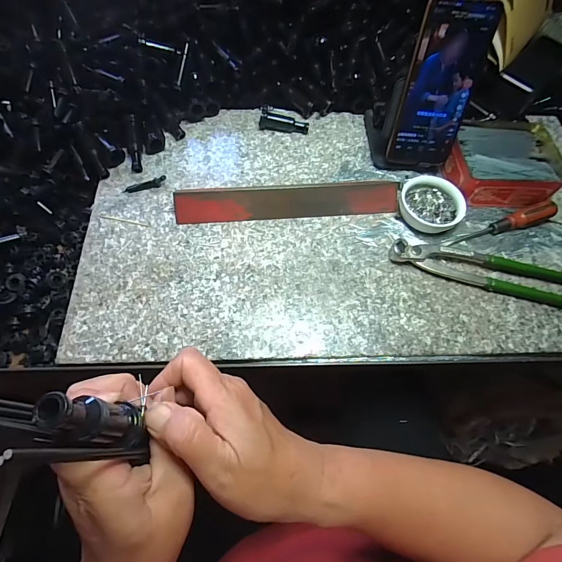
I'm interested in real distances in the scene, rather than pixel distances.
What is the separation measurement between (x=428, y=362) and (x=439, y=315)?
0.05 m

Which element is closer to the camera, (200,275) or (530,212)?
(200,275)

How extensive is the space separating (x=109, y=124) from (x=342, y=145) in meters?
0.30

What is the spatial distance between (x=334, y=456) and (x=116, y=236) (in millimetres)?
318

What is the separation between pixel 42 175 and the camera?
41.2cm

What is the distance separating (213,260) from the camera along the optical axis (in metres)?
0.39

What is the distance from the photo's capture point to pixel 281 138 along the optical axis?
485 millimetres

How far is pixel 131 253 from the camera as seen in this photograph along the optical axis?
0.39 metres

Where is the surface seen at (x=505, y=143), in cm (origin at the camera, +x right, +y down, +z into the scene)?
(28.7, -17.7, 45.7)

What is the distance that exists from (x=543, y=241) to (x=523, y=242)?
26 millimetres

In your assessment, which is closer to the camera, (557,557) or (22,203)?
(557,557)

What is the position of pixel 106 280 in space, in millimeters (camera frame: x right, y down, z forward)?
(-184, -1, 374)

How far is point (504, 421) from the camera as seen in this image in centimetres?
83.4

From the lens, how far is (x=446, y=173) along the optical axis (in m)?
0.46

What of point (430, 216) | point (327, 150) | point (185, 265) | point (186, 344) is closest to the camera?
point (186, 344)

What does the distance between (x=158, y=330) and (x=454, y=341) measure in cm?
29.9

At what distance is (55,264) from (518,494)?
47.3 centimetres

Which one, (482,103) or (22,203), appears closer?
(22,203)

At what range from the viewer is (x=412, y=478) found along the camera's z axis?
254mm

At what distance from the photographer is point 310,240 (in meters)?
0.41

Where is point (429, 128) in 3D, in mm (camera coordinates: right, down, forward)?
(178, -184, 427)

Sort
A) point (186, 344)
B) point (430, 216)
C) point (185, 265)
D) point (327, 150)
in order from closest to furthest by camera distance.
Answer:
1. point (186, 344)
2. point (185, 265)
3. point (430, 216)
4. point (327, 150)

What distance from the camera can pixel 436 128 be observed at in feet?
1.40
